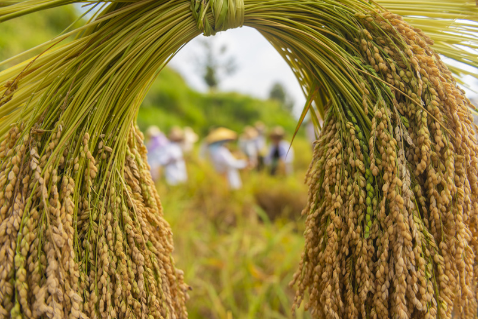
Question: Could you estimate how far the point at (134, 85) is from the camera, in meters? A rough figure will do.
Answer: 1.44 m

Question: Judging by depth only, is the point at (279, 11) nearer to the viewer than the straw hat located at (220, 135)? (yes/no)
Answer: yes

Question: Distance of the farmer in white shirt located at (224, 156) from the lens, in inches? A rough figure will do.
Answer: 181 in

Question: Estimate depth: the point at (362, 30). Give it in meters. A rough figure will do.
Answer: 1.42 m

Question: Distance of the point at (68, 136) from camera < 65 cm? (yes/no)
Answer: no

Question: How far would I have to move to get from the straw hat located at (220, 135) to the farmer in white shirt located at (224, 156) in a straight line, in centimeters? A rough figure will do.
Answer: 31 cm

